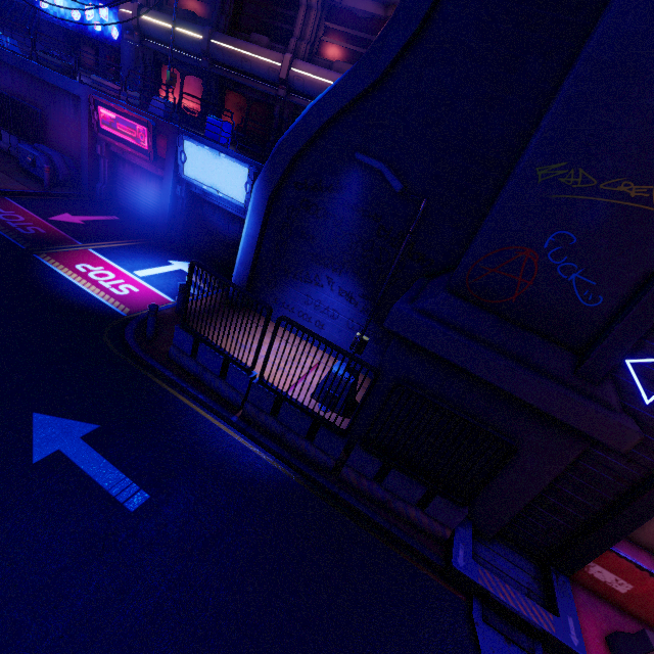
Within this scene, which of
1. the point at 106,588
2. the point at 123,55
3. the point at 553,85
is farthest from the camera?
the point at 123,55

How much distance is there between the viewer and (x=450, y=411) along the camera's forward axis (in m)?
5.92

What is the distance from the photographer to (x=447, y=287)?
21.9ft

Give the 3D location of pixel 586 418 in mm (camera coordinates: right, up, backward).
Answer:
(4292, -1515, -5418)

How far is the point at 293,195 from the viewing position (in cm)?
1025

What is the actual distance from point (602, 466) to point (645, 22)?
6.90 metres

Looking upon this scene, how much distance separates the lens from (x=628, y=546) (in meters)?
6.88

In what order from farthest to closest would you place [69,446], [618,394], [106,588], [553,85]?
[553,85]
[69,446]
[618,394]
[106,588]

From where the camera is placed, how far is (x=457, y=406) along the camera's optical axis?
6570 millimetres

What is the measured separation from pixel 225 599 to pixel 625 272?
805 cm

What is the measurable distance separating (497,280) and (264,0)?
1964 centimetres

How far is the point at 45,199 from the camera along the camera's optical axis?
48.2ft

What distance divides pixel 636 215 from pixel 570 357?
7.89 ft

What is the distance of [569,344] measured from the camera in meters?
5.81

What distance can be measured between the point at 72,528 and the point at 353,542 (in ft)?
15.7

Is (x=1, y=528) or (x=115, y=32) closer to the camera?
(x=1, y=528)

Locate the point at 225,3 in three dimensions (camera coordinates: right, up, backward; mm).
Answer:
(-5203, 16551, -16734)

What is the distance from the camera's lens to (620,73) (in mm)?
4555

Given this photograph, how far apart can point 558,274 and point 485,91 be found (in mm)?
4959

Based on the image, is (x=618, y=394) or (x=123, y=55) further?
(x=123, y=55)

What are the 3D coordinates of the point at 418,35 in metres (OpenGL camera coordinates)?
(2.16, 6.90, -7.74)

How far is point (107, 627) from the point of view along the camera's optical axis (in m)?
4.31

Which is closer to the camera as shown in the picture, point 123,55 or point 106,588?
point 106,588
